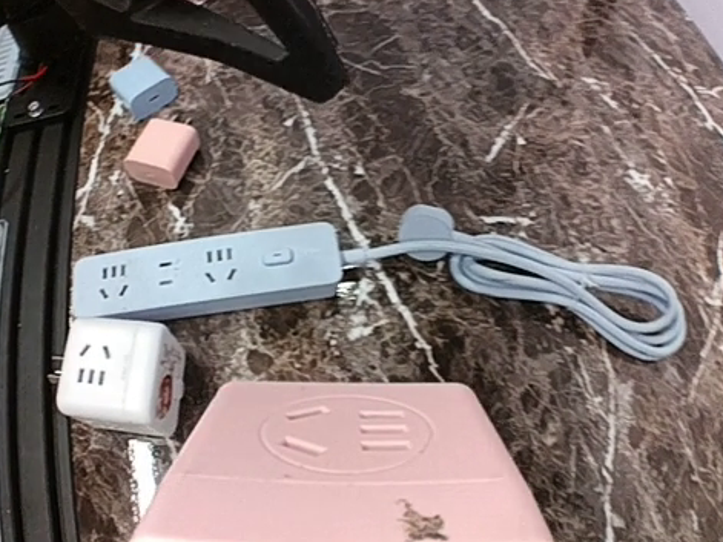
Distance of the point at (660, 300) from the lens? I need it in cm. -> 32.6 cm
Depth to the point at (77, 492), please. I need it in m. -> 0.272 m
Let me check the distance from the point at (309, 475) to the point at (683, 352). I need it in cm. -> 37.0 cm
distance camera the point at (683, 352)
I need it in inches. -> 13.6 in
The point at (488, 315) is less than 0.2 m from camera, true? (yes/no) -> no
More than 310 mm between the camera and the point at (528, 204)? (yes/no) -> yes
